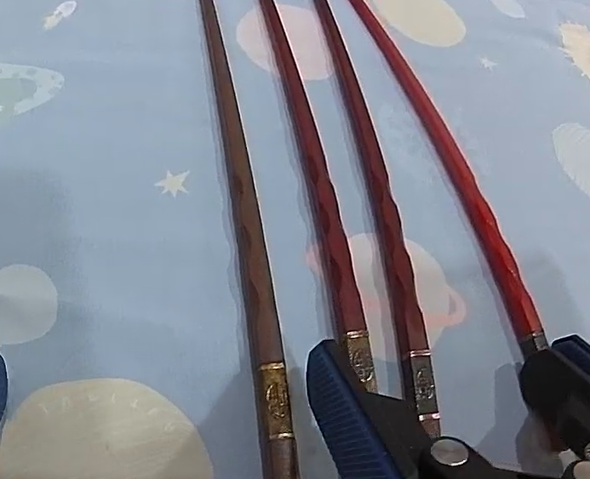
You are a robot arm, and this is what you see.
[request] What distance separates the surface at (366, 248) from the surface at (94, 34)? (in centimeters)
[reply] ~12.7 centimetres
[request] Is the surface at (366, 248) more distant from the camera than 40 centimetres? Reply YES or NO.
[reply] NO
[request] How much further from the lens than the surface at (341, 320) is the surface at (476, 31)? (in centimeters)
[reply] ~10.5 centimetres
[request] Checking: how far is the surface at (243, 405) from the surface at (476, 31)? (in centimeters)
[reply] ~22.1 centimetres
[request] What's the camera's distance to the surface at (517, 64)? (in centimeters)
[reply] ~24.5 centimetres
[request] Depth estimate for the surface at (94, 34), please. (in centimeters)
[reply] ~17.8 centimetres
